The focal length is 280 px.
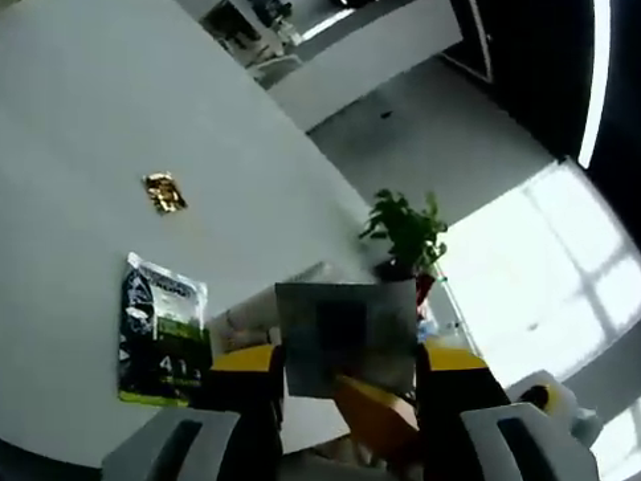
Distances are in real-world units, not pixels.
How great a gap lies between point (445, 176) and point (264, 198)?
2503 mm

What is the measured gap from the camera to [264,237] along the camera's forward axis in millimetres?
546

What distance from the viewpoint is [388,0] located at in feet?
7.101

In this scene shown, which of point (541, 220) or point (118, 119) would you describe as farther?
point (541, 220)

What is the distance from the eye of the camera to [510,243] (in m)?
2.088

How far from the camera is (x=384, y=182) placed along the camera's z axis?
2993mm

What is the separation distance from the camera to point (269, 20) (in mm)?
2252

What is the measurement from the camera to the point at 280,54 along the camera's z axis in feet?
6.866

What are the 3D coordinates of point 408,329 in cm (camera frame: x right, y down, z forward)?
(3.6, 3.8, 11.0)

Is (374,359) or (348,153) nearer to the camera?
(374,359)

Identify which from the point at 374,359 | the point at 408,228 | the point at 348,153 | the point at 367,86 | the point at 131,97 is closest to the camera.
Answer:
the point at 374,359

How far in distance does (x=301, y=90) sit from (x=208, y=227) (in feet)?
8.907

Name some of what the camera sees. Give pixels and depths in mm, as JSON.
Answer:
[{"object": "potted plant", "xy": [405, 232], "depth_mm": 1001}, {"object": "gold packet", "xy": [166, 192], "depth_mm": 363}, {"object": "green-and-black sachet", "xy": [160, 331], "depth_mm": 257}]

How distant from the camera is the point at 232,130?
25.05 inches

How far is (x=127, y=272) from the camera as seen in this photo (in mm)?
254

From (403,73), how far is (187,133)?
3942 mm

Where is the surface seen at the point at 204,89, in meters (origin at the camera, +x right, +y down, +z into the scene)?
(-0.308, -0.376, 0.600)

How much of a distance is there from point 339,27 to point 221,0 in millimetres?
1408
